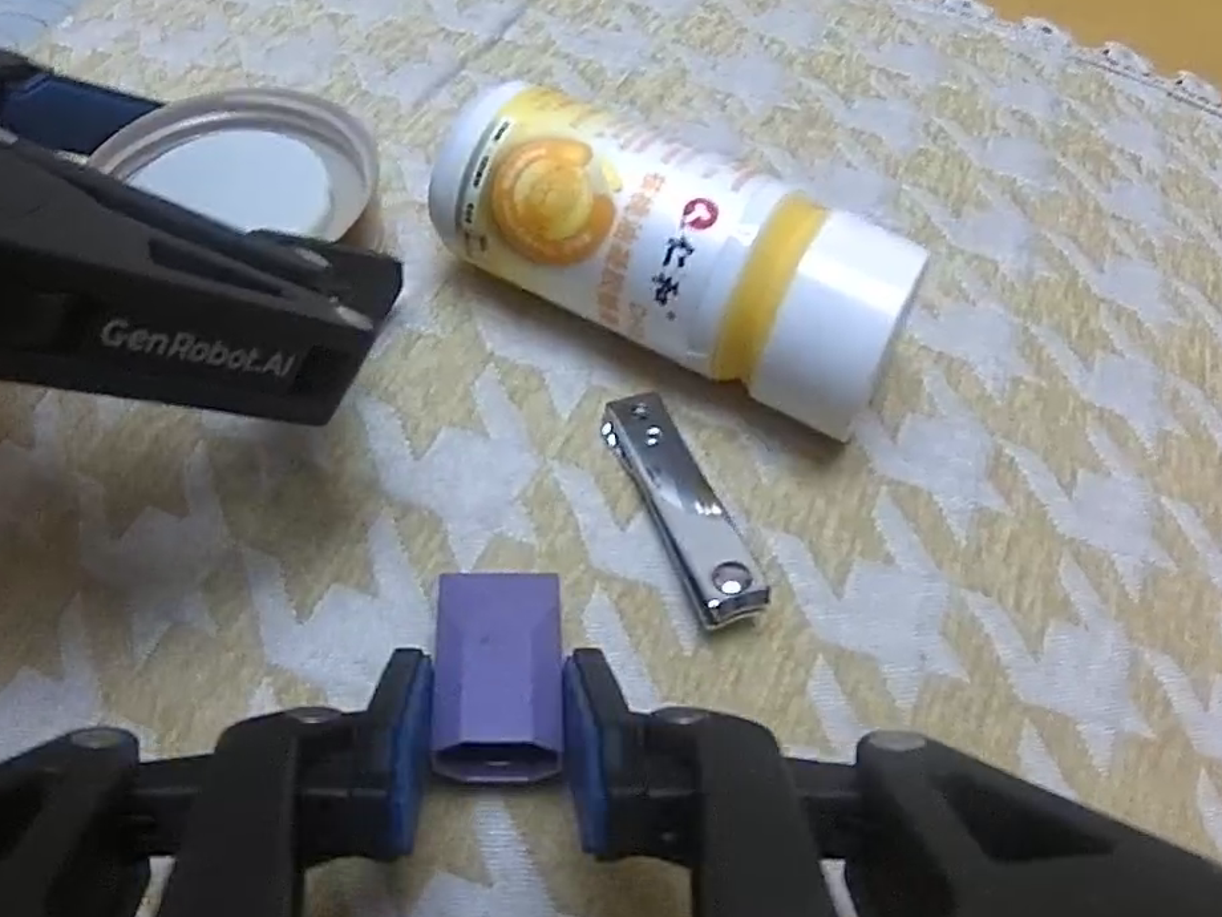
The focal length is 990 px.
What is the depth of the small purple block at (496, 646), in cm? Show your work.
Actual span ≈ 3.4 cm
Opposite edges: (496, 573), (496, 783)
Span in the image = 783 - 573 = 210 px
Distance = focal length × actual span / span in the image = 990 × 3.4 / 210 = 16.0 cm
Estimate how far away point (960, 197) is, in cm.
26.4
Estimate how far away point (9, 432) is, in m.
0.217
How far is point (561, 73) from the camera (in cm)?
29.8
